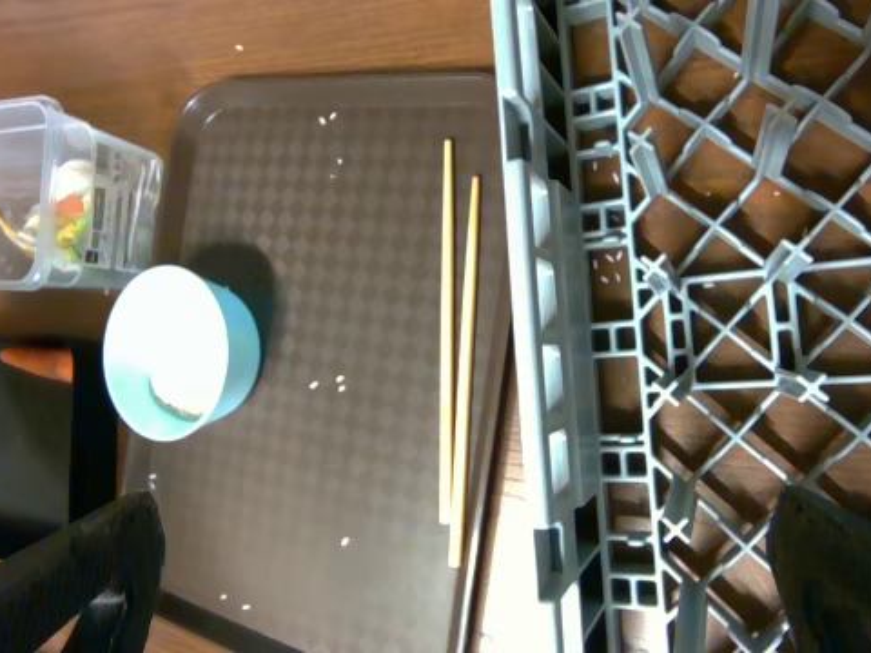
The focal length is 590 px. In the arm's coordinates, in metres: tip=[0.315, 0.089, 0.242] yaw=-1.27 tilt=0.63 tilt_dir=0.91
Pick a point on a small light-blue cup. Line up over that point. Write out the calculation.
Small light-blue cup: pixel (182, 329)
Going straight down, the gripper lands at: (643, 420)
Error right in the image ~ -0.332 m
Error up in the image ~ 0.055 m
Image right, in the arm's axes = (cos(yaw), sin(yaw)) = (cos(-1.27), sin(-1.27)) = (0.296, -0.955)
Image up, in the arm's axes = (-sin(yaw), cos(yaw)) = (0.955, 0.296)
Move = error right * image right + error up * image up = -0.332 * (0.296, -0.955) + 0.055 * (0.955, 0.296) = (-0.046, 0.333) m
Goal = tip + move = (0.315, 0.089) + (-0.046, 0.333) = (0.269, 0.422) m
Distance to move = sqrt((-0.046)**2 + 0.333**2) = 0.336 m
Lined up already (within 0.02 m)? 0.336 >= 0.02, so no
